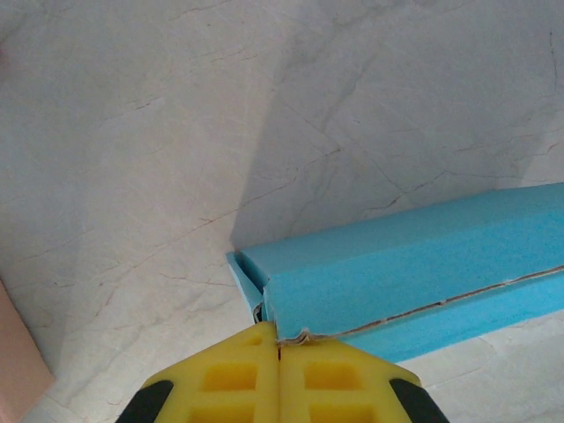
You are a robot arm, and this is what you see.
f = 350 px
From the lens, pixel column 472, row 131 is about 9.9 in away.
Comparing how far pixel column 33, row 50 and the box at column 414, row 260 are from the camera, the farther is pixel column 33, row 50.
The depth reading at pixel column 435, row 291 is 3.6 in.
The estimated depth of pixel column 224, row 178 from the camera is 8.6 in.
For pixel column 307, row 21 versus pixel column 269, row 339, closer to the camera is pixel column 269, row 339.
